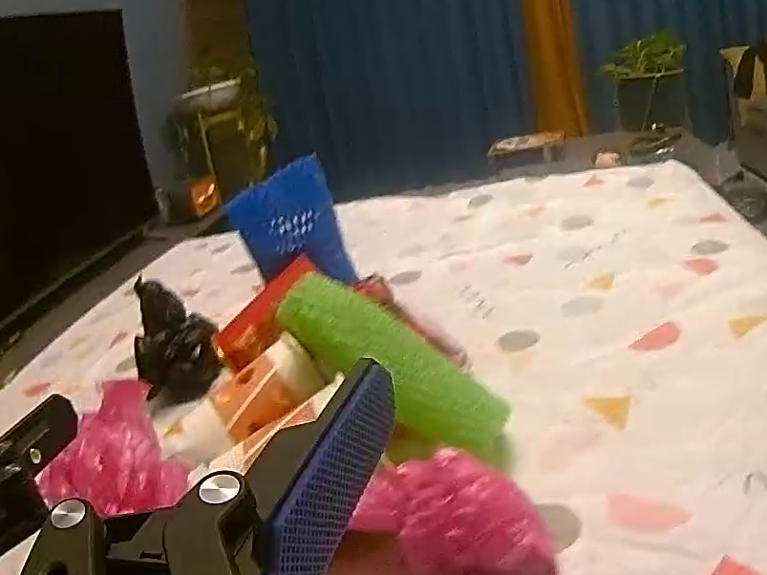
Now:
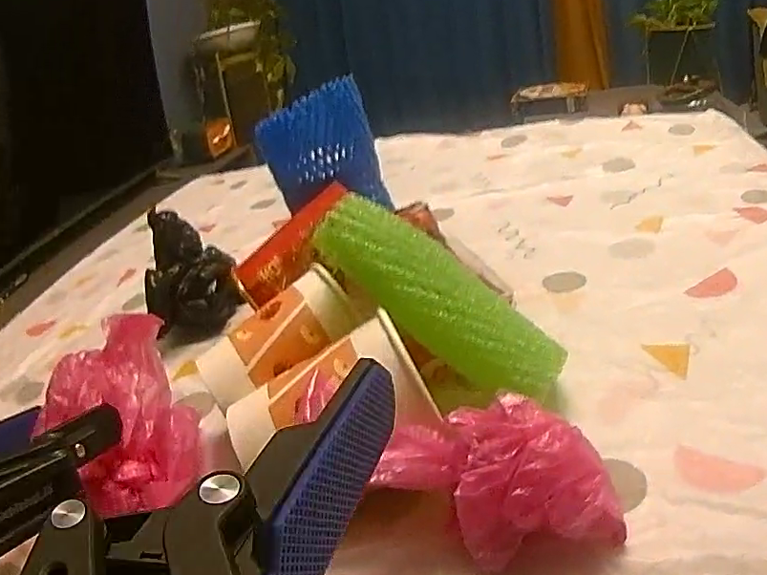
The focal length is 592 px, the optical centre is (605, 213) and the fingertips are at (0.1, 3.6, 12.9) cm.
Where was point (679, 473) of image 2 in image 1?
[611, 515]
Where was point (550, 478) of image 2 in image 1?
[480, 521]
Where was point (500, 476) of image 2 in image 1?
[436, 519]
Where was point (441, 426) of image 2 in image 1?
[391, 476]
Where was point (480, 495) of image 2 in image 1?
[421, 535]
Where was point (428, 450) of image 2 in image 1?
[379, 497]
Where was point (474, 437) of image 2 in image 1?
[415, 486]
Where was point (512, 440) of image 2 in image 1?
[446, 488]
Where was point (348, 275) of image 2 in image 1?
[309, 345]
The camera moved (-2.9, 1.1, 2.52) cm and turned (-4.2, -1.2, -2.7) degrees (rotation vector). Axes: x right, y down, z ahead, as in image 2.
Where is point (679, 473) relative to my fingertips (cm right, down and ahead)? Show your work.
In image 1: (611, 515)
Lens distortion: too large to triangulate
Depth ≈ 22.5 cm
Right of the camera ≈ 3.0 cm
Down from the camera ≈ 10.7 cm
Offset = (right, down, depth) − fingertips = (3.0, 10.7, 22.5) − (0.1, 3.6, 12.9) = (2.9, 7.1, 9.6) cm
Between the fingers? no
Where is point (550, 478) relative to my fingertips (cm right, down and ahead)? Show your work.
In image 1: (480, 521)
Lens distortion: too large to triangulate
Depth ≈ 17.5 cm
Right of the camera ≈ -1.8 cm
Down from the camera ≈ 8.5 cm
Offset = (right, down, depth) − fingertips = (-1.8, 8.5, 17.5) − (0.1, 3.6, 12.9) = (-1.9, 4.9, 4.6) cm
Between the fingers? no
